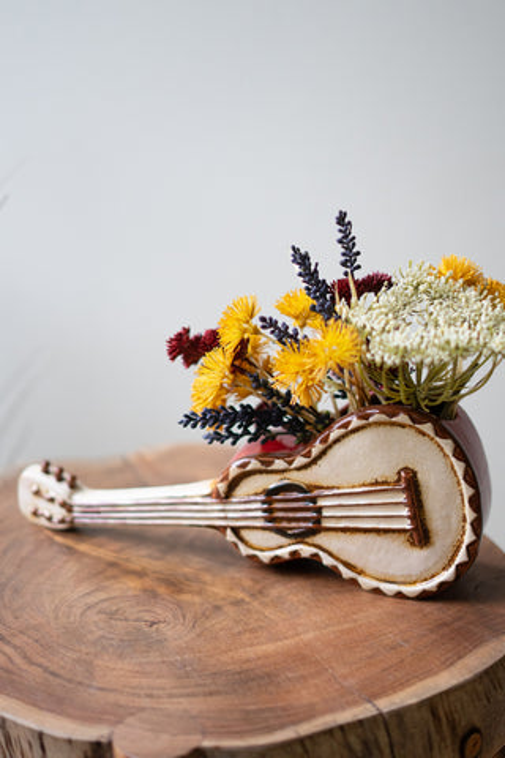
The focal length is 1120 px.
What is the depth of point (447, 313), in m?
0.530
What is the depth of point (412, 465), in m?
0.542
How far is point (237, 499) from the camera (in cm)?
58.8
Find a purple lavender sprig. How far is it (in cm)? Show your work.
Position in the image: (246, 424)
Endpoints: (179, 422), (313, 431)
Apparent size = sqrt((313 - 179)^2 + (431 - 422)^2) = 134 px
Physical size: about 6.9 cm
Depth = focal length * physical size / apparent size = 1120 * 6.9 / 134 = 57.7 cm
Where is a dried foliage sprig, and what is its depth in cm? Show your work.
Position in the image: (314, 283)
Endpoints: (294, 247), (330, 318)
Apparent size = sqrt((330 - 294)^2 + (318 - 247)^2) = 80 px
Physical size: about 4.0 cm
Depth = focal length * physical size / apparent size = 1120 * 4.0 / 80 = 56.0 cm
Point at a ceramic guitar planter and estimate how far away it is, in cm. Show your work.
Position in the image: (319, 501)
Endpoints: (19, 504), (490, 498)
Apparent size = sqrt((490 - 19)^2 + (504 - 498)^2) = 471 px
Physical size: about 23.4 cm
Depth = focal length * physical size / apparent size = 1120 * 23.4 / 471 = 55.6 cm
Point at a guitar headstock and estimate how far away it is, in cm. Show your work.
Position in the image: (48, 496)
Endpoints: (35, 465), (60, 529)
Apparent size = sqrt((60 - 35)^2 + (529 - 465)^2) = 69 px
Physical size: about 4.1 cm
Depth = focal length * physical size / apparent size = 1120 * 4.1 / 69 = 66.6 cm
